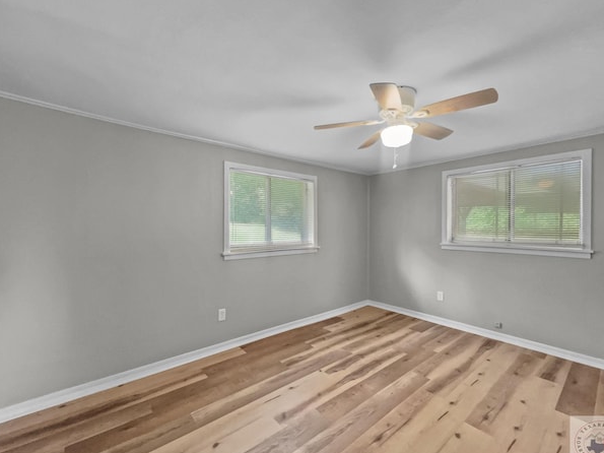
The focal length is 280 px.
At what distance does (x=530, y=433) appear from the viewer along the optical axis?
182 cm

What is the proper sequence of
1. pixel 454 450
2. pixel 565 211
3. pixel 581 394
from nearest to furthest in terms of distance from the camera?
pixel 454 450 → pixel 581 394 → pixel 565 211

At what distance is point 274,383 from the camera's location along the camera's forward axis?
95.2 inches

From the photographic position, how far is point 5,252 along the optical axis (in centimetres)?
198

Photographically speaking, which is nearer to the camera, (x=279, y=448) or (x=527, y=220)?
(x=279, y=448)

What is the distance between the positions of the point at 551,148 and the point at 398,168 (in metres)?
1.75

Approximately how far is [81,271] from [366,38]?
2.62 metres

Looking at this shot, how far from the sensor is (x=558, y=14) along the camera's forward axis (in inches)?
46.2

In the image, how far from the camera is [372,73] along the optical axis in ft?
5.39

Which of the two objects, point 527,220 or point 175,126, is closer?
point 175,126

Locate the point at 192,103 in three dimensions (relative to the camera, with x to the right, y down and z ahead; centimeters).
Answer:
(-83, -93, 208)

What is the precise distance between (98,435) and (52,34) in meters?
2.35

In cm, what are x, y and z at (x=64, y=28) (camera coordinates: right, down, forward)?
(-111, -92, 129)

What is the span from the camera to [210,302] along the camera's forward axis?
2964 mm

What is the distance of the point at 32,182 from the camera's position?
2.06 metres

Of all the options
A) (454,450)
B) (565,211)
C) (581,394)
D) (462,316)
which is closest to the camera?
(454,450)

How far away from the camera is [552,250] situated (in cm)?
293

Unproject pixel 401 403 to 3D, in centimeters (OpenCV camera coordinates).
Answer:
(77, 136, 214)

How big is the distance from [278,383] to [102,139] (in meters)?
2.57

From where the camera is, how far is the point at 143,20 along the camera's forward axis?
4.08 ft

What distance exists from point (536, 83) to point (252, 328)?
3.36 meters

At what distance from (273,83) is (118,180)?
163cm

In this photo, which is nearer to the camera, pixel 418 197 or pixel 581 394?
pixel 581 394
